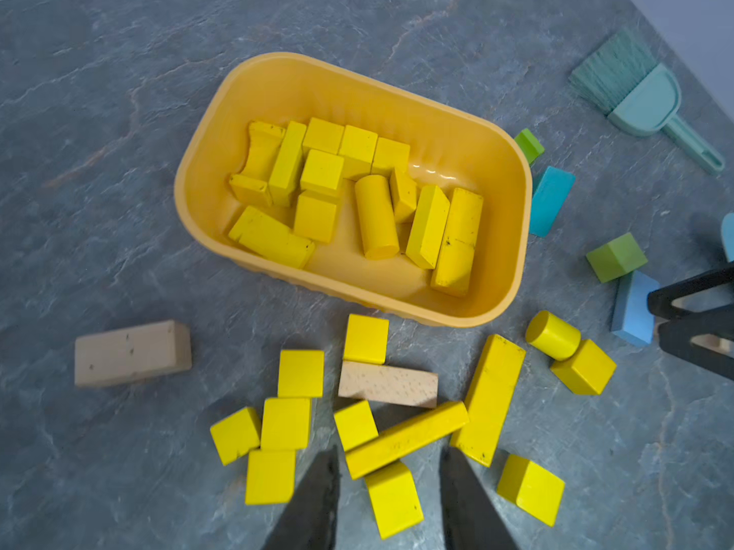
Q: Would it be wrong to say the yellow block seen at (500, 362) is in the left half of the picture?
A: yes
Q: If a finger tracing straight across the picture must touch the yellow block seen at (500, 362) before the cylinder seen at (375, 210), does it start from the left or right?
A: right
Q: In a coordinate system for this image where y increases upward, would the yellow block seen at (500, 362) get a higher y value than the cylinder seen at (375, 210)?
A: no
